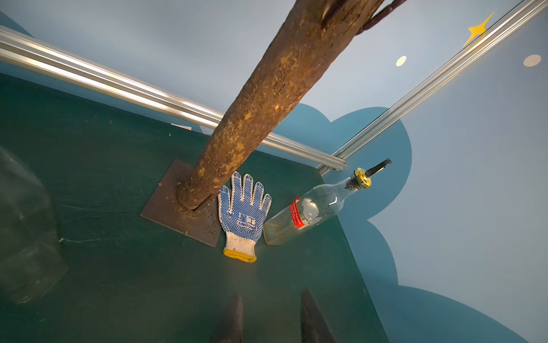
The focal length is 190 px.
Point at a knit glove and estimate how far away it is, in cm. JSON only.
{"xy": [244, 207], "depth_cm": 45.5}
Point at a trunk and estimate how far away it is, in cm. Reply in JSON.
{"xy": [305, 47], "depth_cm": 15.6}
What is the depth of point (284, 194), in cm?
58.0
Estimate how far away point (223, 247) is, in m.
0.386
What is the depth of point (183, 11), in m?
0.311
